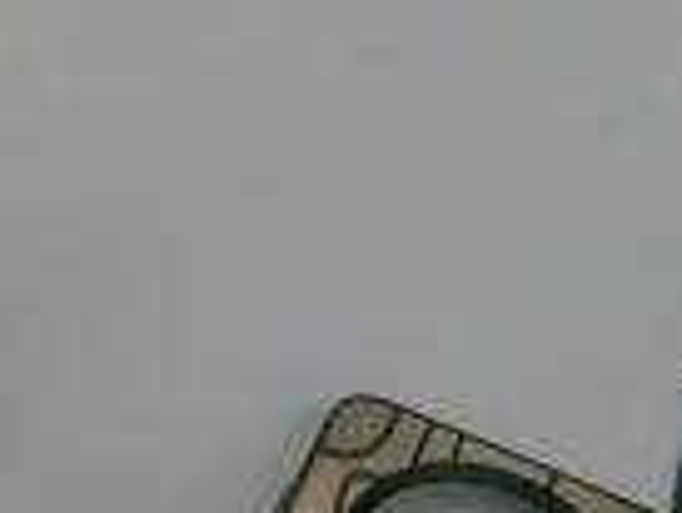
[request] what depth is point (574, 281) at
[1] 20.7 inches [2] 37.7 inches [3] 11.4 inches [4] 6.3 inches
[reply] [3]
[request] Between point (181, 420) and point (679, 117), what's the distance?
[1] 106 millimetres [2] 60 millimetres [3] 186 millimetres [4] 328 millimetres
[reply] [3]
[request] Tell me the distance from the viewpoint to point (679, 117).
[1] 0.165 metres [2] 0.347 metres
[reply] [2]
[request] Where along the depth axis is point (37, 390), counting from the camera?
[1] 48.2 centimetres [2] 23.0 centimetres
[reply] [2]
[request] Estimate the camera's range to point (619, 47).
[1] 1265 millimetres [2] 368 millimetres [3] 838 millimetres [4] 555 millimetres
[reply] [2]
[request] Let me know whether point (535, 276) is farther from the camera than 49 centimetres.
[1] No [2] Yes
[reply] [1]
